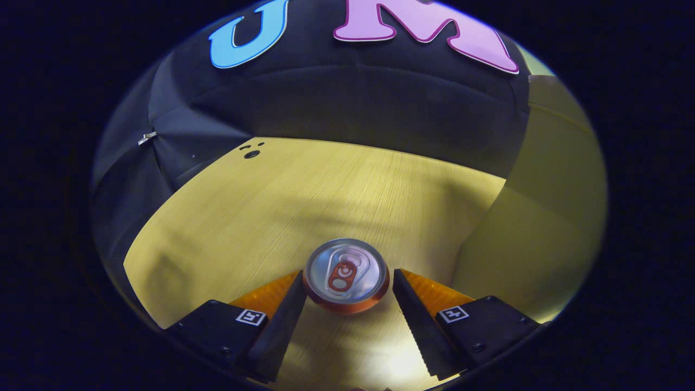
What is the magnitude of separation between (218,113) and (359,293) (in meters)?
0.701

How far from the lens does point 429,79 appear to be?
8.87 inches

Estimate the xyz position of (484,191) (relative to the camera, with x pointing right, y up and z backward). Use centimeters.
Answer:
(32.5, 2.5, -32.3)

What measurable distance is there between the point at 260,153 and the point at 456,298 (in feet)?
1.868

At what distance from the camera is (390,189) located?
12.98 inches

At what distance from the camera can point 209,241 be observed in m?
0.239

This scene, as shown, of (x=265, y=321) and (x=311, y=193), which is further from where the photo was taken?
(x=311, y=193)

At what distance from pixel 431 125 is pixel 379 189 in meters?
0.209

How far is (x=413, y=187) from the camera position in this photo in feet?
1.093

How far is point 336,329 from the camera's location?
0.150 metres

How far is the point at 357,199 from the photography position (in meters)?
0.312

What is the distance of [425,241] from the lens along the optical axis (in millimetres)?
239

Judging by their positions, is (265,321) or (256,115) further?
(256,115)

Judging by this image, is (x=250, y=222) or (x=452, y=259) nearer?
(x=452, y=259)

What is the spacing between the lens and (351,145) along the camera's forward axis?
47.3 centimetres

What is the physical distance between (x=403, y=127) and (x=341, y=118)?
153 mm

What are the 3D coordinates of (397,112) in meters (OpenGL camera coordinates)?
(0.108, 0.219, -0.328)

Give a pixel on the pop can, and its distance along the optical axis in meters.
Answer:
(346,276), 0.101 meters
